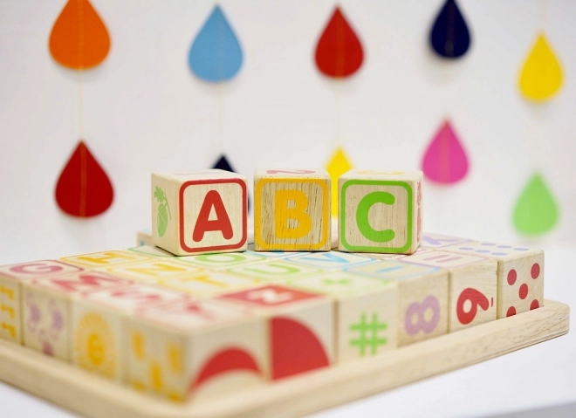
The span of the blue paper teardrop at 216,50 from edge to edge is 0.2 feet.
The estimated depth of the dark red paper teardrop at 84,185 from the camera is 4.4 feet.
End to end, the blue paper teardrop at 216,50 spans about 0.3 feet.
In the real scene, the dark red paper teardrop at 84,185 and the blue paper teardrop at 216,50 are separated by 0.7 feet, point to point.
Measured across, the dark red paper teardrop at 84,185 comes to 0.2 feet.
